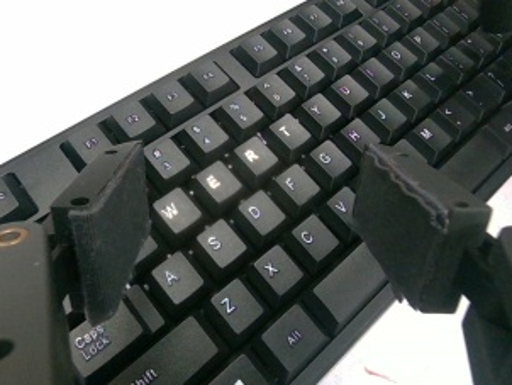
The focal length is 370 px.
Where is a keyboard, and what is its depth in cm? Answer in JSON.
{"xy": [258, 294], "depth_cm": 12.6}
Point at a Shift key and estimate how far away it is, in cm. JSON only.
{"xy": [163, 370], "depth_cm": 10.9}
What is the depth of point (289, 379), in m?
0.115
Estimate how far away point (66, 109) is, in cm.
16.5
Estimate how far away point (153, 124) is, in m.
0.143
